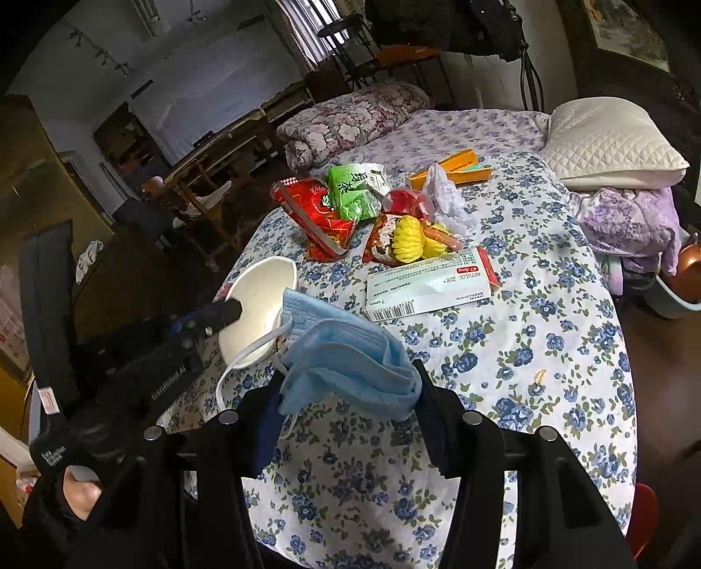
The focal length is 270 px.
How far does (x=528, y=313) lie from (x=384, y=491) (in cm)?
16.0

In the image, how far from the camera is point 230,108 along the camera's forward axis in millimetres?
2330

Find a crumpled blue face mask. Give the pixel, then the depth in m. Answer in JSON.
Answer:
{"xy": [345, 358], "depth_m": 0.103}

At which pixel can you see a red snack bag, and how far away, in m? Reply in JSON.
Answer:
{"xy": [319, 215], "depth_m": 0.287}

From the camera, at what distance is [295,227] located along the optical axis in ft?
1.348

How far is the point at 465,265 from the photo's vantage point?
196mm

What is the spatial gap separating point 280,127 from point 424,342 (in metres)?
1.489

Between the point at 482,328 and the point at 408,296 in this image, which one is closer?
the point at 482,328

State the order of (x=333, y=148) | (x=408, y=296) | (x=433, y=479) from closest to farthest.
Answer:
(x=433, y=479) < (x=408, y=296) < (x=333, y=148)

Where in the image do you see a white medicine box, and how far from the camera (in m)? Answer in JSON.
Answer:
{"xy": [430, 285], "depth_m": 0.201}

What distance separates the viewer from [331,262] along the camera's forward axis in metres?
0.308

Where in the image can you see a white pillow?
[614, 145]

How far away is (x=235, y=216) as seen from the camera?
5.523 feet

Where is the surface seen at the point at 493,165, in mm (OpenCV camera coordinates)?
(199, -189, 310)

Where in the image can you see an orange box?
(451, 171)

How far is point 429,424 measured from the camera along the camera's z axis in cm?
8.5

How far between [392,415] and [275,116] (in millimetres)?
3603

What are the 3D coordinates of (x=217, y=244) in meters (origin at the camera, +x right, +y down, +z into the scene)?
(-0.902, -0.360, 1.626)

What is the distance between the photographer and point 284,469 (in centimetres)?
17.3

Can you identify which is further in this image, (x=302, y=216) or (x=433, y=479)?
(x=302, y=216)

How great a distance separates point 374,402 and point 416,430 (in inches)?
3.28

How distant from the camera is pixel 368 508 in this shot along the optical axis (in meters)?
0.134

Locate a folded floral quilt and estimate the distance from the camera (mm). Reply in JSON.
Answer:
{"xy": [350, 117], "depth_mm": 1089}
